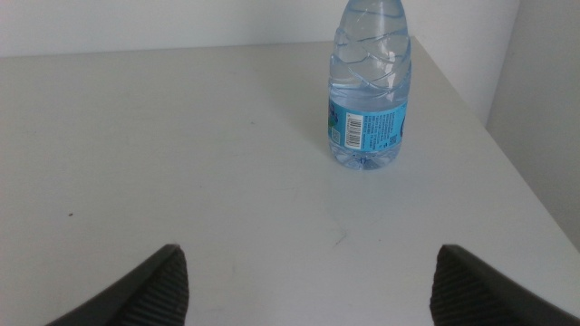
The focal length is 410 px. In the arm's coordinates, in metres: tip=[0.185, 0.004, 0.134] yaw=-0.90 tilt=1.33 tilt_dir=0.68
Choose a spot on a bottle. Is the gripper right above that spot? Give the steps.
Bottle: at (369, 81)
Going straight down, the gripper lands: below the image
Offset right in the image: about 0.051 m
Offset up in the image: about 0.214 m
Image right, in the arm's axes = (cos(yaw), sin(yaw)) = (cos(-0.90), sin(-0.90)) = (0.622, -0.783)
Image up, in the arm's axes = (-sin(yaw), cos(yaw)) = (0.783, 0.622)
Move = offset right * image right + offset up * image up = 0.051 * (0.622, -0.783) + 0.214 * (0.783, 0.622) = (0.199, 0.093) m
Goal = tip + move = (0.185, 0.004) + (0.199, 0.093) = (0.384, 0.097) m
Length of the move = sqrt(0.199^2 + 0.093^2) = 0.220 m
Lined up (within 0.02 m)? 0.220 >= 0.02, so no
